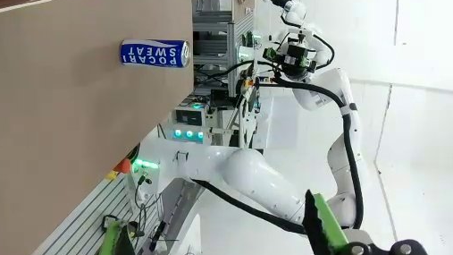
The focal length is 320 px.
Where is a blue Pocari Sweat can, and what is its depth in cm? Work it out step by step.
Position in the image: (171, 54)
Edge pixels: (120, 54), (189, 54)
Size in the image = 189 − 120 = 69 px
Real size ≈ 13.6 cm
Distance = focal length × real size / size in the image = 320 × 13.6 / 69 = 63.1 cm
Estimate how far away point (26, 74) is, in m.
0.386
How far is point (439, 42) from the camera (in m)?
3.486
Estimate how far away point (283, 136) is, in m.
2.903
